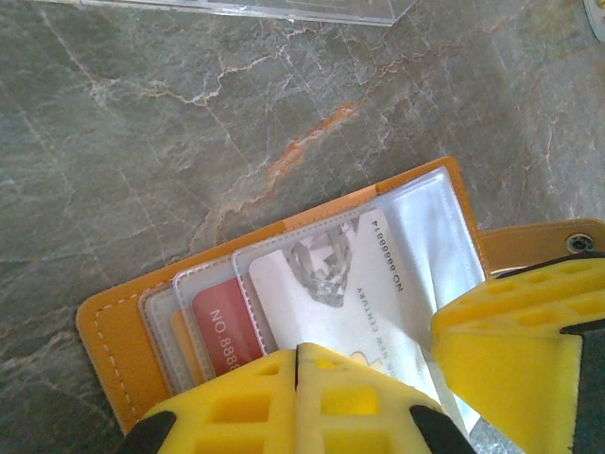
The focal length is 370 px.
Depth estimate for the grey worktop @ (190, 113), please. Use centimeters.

~10.1 centimeters.

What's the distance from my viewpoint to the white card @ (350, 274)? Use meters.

~0.113 meters.

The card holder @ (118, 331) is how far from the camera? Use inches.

~3.2 inches.

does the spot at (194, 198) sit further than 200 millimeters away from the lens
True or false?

False.

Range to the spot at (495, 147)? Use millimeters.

~216 millimeters.

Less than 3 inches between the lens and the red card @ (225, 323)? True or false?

False.

